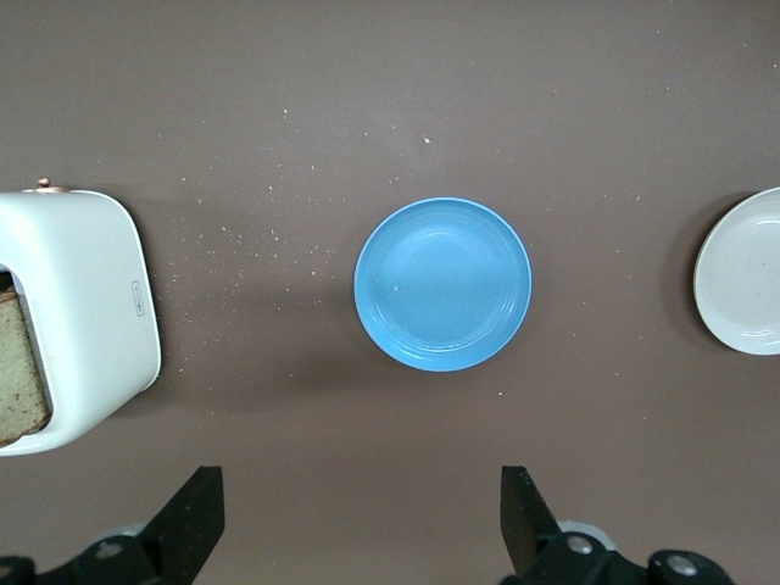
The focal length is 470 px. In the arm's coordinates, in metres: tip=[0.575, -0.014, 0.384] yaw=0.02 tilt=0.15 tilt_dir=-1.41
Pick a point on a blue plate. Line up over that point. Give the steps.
Blue plate: pixel (443, 273)
Spot straight below the gripper: (377, 273)
Error right in the image ≈ 0.075 m
Error up in the image ≈ -0.002 m
Image right, in the arm's axes = (cos(yaw), sin(yaw)) = (cos(0.02), sin(0.02)) = (1.000, 0.020)
Image up, in the arm's axes = (-sin(yaw), cos(yaw)) = (-0.020, 1.000)
Move = error right × image right + error up × image up = 0.075 × (1.000, 0.020) + (-0.002) × (-0.020, 1.000) = (0.075, -0.001) m
Goal = tip + move = (0.575, -0.014) + (0.075, -0.001) = (0.650, -0.015) m
Length of the move = √(0.075² + (-0.001)²) = 0.075 m
Already lined up (within 0.02 m)? 0.075 ≥ 0.02, so no
